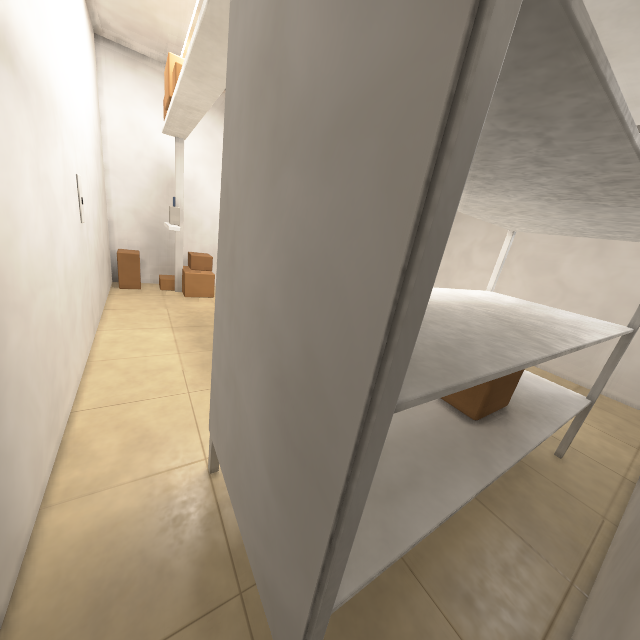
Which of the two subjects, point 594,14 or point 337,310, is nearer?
point 337,310

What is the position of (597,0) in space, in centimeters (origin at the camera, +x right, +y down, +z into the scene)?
(94.0, -108.2, 89.2)

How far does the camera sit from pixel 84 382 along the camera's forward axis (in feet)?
5.669

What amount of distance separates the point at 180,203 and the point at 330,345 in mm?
4005

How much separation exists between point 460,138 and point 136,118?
183.44 inches

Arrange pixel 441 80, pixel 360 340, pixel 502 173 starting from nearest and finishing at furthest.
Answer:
pixel 441 80, pixel 360 340, pixel 502 173

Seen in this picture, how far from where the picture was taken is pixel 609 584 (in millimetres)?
892

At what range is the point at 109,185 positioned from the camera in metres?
3.455

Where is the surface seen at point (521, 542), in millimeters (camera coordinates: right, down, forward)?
(934, 1032, 1220)

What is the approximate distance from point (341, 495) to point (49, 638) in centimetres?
105.9

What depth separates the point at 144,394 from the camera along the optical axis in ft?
5.639

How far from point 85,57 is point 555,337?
161.47 inches

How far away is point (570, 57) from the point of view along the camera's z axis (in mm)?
340

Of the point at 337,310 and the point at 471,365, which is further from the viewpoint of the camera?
the point at 471,365

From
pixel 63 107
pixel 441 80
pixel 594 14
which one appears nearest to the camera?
pixel 441 80

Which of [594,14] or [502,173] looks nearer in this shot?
[502,173]

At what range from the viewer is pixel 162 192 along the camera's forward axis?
377.4 centimetres

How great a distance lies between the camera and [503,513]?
1347 millimetres

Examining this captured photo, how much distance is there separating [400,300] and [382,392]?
0.118 metres

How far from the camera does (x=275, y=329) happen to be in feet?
1.839

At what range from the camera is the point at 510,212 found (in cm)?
136.0

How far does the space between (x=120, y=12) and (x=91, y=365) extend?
11.091 feet

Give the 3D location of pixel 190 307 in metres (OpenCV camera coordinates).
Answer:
(-1.668, -0.161, 3.390)
